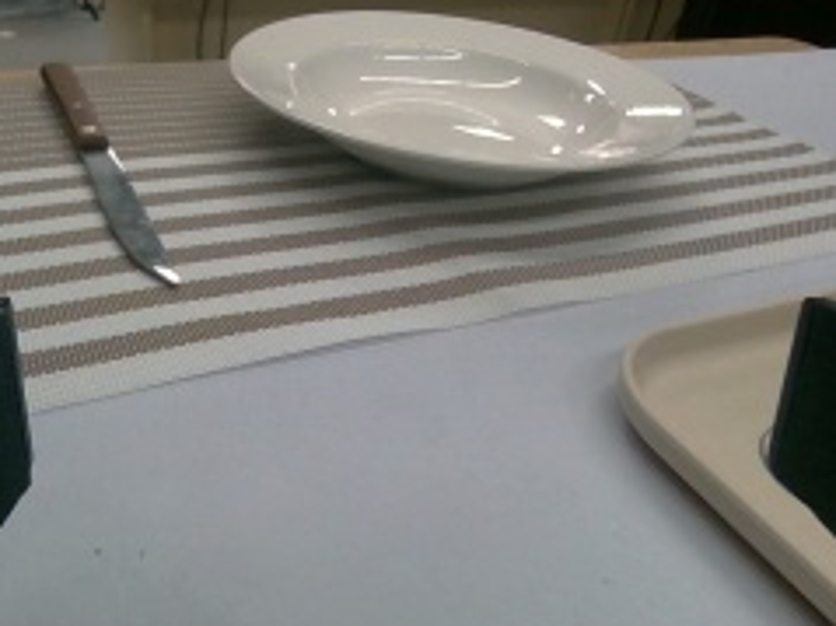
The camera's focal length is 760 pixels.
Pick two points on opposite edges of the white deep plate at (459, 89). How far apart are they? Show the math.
True span ≈ 19.8 cm
Opposite edges: (230, 68), (687, 133)
Span in pixels = √((687 - 230)² + (133 - 68)²) = 462 px
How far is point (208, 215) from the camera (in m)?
0.292
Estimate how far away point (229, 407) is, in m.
0.207
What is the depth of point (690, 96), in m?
0.473
